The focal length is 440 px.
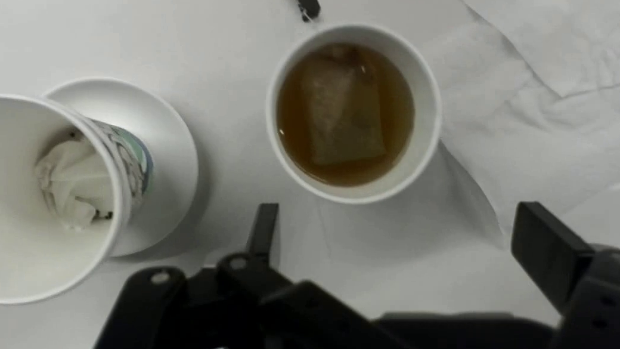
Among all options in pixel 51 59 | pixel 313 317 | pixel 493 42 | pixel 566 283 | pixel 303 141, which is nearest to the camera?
pixel 313 317

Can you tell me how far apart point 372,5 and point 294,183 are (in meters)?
0.144

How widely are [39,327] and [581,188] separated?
434 millimetres

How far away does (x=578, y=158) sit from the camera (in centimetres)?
35.7

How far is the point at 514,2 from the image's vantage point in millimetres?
332

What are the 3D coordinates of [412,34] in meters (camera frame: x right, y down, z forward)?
(0.077, -0.105, 0.327)

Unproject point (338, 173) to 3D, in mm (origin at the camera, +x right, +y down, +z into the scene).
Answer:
(16, -1, 246)

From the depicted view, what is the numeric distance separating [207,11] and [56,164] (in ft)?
0.481

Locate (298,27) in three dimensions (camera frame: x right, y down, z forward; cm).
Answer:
(-0.8, -10.7, 31.6)

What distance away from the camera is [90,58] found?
30.3 cm

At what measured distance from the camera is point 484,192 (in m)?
0.348

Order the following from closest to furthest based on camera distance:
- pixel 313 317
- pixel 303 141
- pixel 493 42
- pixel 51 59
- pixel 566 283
1. pixel 313 317
2. pixel 566 283
3. pixel 303 141
4. pixel 51 59
5. pixel 493 42

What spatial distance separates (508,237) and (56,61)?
0.364 meters

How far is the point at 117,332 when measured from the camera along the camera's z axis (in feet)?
0.300

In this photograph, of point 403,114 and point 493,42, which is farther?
point 493,42

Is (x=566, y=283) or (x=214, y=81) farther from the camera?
(x=214, y=81)

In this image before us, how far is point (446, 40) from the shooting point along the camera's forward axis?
33.1cm

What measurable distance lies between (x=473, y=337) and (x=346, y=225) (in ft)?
0.810

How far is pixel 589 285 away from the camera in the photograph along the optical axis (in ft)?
0.321

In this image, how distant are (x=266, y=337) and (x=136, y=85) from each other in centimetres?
23.9

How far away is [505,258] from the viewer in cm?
35.7

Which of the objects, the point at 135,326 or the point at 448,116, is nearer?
the point at 135,326

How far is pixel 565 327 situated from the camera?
0.083m
